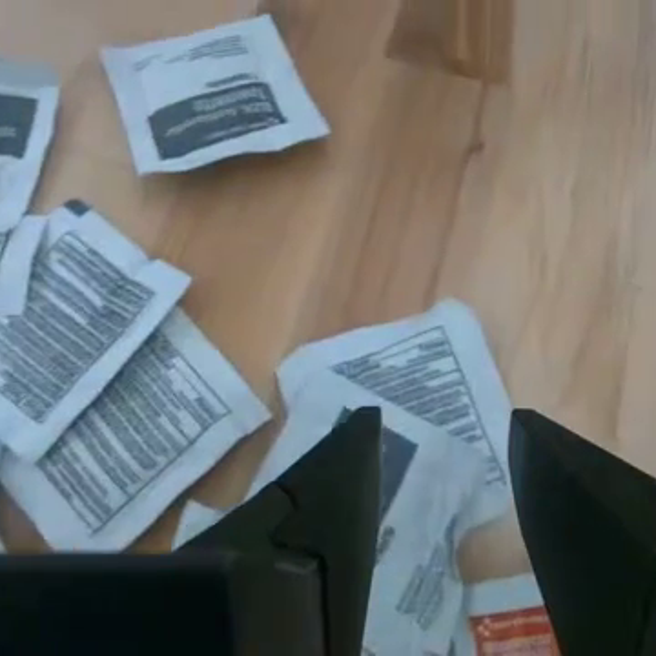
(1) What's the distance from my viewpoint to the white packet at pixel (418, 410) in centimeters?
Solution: roughly 14.7 centimeters
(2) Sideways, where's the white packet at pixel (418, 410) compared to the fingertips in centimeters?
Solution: left: 0.4 centimeters
